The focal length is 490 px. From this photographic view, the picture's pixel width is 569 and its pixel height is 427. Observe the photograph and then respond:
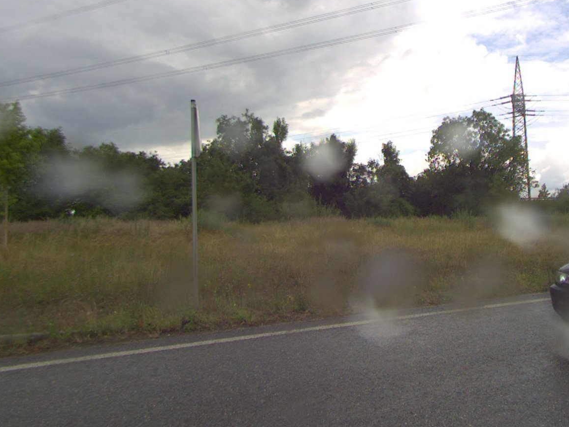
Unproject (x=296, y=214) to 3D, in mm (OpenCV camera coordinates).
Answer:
(841, 44, 32308)

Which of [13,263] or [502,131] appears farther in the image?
[502,131]

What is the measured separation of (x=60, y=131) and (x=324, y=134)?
23.9 meters

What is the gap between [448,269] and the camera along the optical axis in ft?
36.2

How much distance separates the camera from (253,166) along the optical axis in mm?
42633

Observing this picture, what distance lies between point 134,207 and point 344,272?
81.3 ft

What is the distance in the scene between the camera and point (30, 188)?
31.9 meters

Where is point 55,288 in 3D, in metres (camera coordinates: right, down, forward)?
(-4.05, 1.27, 9.34)

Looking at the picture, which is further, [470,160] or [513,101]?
[513,101]

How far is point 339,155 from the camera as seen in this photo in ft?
162

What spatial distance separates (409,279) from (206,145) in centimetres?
4256

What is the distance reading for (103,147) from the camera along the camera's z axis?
158 feet

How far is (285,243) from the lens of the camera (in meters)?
18.1

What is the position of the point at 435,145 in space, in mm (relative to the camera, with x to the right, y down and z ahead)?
(18181, -7801, 56356)

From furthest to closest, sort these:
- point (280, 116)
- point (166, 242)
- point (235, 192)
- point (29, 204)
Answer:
point (280, 116), point (235, 192), point (29, 204), point (166, 242)

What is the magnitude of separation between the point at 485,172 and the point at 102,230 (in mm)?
45049

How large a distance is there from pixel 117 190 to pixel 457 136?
3553 centimetres

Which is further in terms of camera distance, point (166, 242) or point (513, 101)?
point (513, 101)

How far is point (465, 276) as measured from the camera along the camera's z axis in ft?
30.5

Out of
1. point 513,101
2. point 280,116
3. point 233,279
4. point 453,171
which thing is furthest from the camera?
point 513,101

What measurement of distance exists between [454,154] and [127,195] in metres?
38.6

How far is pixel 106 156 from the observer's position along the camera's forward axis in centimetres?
4413

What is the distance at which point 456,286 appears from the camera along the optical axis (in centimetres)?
863
